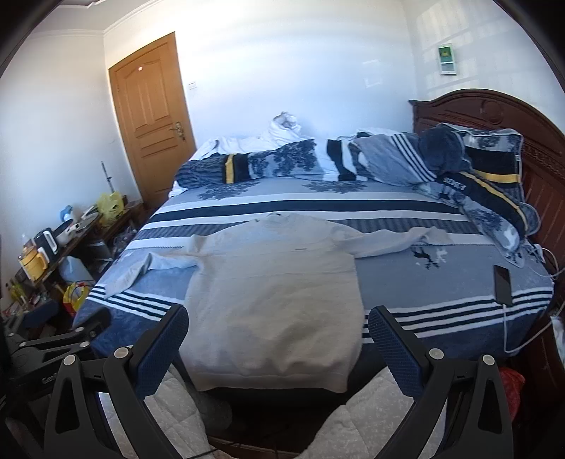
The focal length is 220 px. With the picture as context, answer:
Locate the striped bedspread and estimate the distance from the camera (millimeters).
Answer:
(441,279), 468 millimeters

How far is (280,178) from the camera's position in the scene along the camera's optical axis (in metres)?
1.188

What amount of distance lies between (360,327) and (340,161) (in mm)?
908

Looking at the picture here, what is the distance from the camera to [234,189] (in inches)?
45.82

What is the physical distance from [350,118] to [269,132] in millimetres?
990

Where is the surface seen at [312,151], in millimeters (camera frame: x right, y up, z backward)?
(186, 510, -1128)

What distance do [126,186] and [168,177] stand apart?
2.017 feet

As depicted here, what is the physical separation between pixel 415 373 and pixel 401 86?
2456 mm

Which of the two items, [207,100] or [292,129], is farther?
[207,100]

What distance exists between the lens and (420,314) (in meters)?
0.410

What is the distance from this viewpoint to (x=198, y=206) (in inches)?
41.83

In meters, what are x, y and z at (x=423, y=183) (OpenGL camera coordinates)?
(0.715, 0.298, -0.874)

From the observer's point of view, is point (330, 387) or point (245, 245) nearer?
point (330, 387)

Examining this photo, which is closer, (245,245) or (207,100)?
(245,245)

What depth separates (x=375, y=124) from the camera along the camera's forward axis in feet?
5.881

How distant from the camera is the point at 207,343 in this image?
0.426 metres

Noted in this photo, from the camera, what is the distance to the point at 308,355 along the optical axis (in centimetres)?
38.9

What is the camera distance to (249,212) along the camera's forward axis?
2.994 ft
